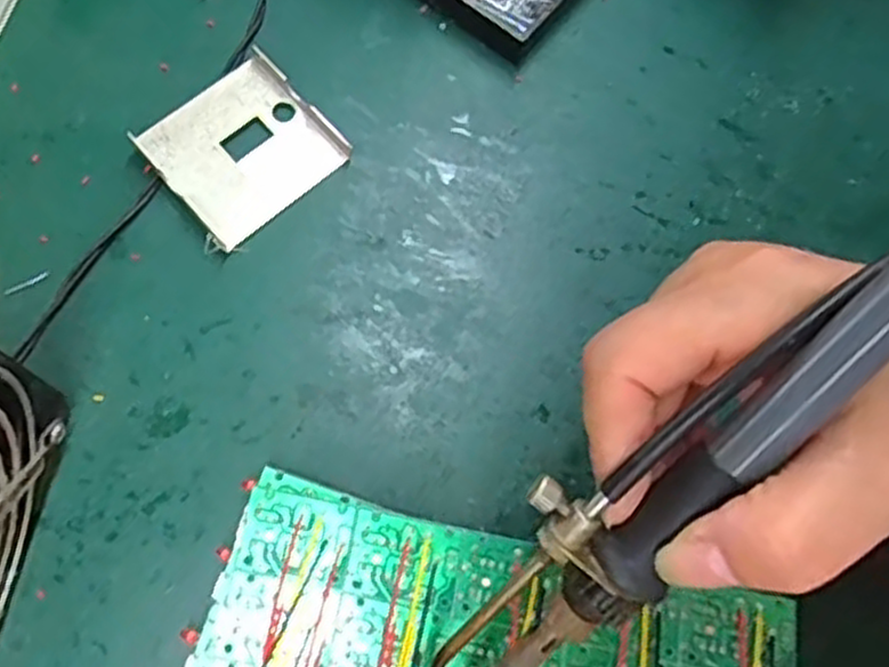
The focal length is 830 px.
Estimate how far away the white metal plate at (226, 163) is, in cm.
34.5
